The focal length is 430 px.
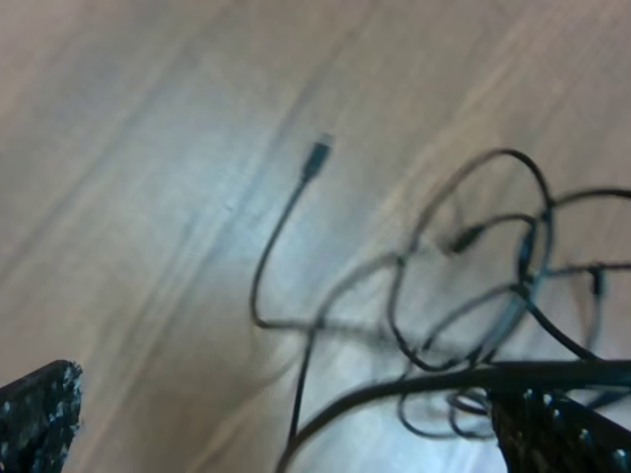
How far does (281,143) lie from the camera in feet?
1.200

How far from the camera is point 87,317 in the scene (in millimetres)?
327

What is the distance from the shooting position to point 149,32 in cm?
36.0

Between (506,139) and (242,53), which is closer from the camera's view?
(242,53)

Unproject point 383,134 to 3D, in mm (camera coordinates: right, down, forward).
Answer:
(59, -90, 380)

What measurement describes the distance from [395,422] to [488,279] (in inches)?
5.74

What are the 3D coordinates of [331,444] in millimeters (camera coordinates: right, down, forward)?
(13, 168, 344)

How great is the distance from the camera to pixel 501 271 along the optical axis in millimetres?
382

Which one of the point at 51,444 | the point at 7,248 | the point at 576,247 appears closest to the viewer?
the point at 51,444

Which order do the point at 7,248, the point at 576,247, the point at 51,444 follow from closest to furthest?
the point at 51,444 → the point at 7,248 → the point at 576,247

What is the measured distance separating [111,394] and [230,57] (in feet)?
0.972

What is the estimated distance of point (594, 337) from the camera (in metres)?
0.389

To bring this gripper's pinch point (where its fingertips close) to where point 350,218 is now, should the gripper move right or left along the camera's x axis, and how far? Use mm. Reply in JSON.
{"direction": "right", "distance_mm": 35}

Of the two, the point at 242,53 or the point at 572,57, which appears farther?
the point at 572,57

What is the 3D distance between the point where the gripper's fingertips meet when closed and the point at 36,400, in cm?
4.9

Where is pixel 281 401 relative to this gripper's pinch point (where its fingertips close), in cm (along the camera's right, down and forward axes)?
(-2.1, 9.9, 24.7)

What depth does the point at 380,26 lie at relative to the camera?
391mm

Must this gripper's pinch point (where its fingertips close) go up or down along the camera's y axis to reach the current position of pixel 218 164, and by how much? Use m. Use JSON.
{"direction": "up", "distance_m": 0.094}

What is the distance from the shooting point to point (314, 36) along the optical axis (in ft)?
1.250

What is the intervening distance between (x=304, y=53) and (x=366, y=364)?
0.274 meters

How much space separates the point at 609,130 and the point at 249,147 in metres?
0.337

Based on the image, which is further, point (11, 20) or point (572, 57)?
point (572, 57)

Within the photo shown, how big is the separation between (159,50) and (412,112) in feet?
0.745

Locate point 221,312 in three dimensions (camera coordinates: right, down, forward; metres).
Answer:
(-0.077, 0.061, 0.343)

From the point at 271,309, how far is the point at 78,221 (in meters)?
0.172

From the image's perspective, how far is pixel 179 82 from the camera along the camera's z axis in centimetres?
35.9

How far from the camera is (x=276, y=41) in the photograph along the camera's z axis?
376 mm
